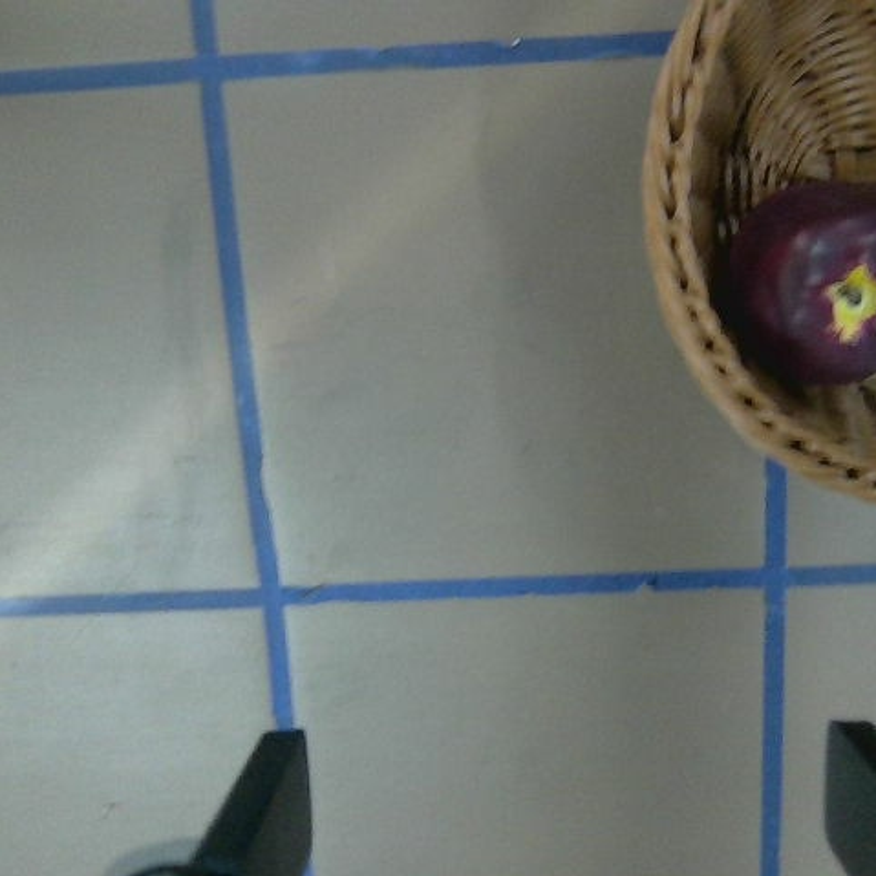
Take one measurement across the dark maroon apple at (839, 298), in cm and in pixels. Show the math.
Real size ~ 7.0 cm
Opposite edges: (839, 183), (839, 383)
Apparent size = 383 - 183 = 200 px
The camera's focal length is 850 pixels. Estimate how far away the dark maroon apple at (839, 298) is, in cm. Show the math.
Depth = focal length * real size / apparent size = 850 * 7.0 / 200 = 29.8 cm
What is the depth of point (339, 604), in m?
0.398
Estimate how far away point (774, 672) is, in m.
0.401
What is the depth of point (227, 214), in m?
0.363
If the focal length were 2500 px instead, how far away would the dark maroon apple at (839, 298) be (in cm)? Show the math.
Depth = focal length * real size / apparent size = 2500 * 7.0 / 200 = 87.5 cm
